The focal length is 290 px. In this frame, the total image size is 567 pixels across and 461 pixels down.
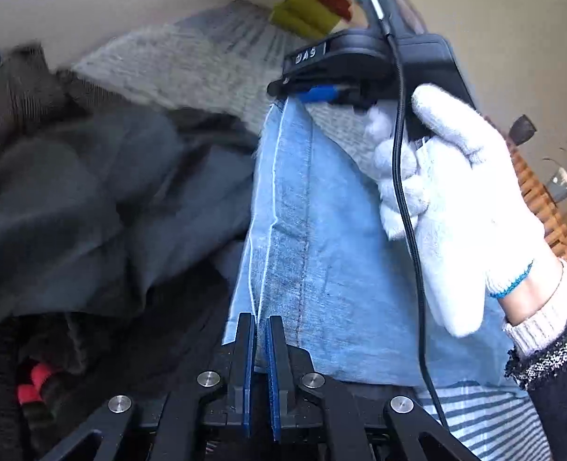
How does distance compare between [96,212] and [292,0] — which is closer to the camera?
[96,212]

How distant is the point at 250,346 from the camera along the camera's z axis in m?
0.096

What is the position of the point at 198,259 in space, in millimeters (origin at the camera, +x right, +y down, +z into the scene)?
(-50, 17, 164)

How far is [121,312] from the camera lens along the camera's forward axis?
0.125 m

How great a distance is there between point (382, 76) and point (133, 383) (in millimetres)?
231

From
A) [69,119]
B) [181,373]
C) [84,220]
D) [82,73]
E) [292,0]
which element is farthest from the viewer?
[292,0]

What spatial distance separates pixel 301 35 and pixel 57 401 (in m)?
1.361

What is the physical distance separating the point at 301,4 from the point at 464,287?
4.161 feet

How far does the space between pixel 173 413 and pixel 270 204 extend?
13.9cm

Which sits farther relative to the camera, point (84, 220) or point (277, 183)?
point (277, 183)

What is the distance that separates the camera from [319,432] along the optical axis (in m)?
0.061

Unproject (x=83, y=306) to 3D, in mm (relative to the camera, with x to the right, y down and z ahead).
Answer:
(-86, 32, 99)

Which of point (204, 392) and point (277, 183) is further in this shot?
point (277, 183)

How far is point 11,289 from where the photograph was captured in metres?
0.074

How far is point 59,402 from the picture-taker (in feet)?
0.326

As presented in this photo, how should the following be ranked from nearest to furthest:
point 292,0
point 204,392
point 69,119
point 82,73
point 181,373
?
point 204,392
point 181,373
point 69,119
point 82,73
point 292,0

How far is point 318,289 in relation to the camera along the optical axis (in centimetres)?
17.0

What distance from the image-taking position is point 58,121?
0.578 ft

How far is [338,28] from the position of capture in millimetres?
1000

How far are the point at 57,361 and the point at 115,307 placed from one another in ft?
0.183

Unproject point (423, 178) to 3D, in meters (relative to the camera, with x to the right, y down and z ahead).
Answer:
(0.088, -0.033, 0.163)

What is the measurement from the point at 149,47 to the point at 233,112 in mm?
255

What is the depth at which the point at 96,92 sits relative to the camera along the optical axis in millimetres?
250
